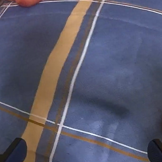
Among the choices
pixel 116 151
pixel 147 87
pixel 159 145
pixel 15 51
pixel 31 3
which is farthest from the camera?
pixel 31 3

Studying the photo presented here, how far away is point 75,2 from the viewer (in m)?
0.250

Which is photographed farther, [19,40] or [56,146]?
[19,40]

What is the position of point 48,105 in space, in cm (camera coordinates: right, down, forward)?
(-4.1, 3.0, 17.7)

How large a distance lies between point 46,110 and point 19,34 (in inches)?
6.18

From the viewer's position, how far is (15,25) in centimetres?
25.6

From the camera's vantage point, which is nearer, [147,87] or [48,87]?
[147,87]

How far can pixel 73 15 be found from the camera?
0.233 m

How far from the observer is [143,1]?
0.751 feet

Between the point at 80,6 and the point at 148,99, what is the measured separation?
0.196m

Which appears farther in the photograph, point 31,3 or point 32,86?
point 31,3

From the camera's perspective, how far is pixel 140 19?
20.9 centimetres

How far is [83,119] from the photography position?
0.163 meters

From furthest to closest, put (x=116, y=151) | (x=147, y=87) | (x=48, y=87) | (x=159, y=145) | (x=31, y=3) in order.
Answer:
(x=31, y=3) > (x=48, y=87) > (x=147, y=87) > (x=116, y=151) > (x=159, y=145)

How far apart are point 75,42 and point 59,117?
0.107 metres

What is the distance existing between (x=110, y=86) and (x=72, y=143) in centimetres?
8.1

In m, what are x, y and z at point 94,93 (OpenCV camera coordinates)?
(0.016, 0.015, 0.173)

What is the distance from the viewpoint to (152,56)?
0.179 m

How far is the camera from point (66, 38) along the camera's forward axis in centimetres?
21.2

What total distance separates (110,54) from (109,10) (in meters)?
0.093

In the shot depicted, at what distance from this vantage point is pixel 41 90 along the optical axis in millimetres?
186

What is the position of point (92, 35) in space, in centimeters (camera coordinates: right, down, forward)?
(1.6, -6.8, 20.7)

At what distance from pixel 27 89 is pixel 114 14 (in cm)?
17.9
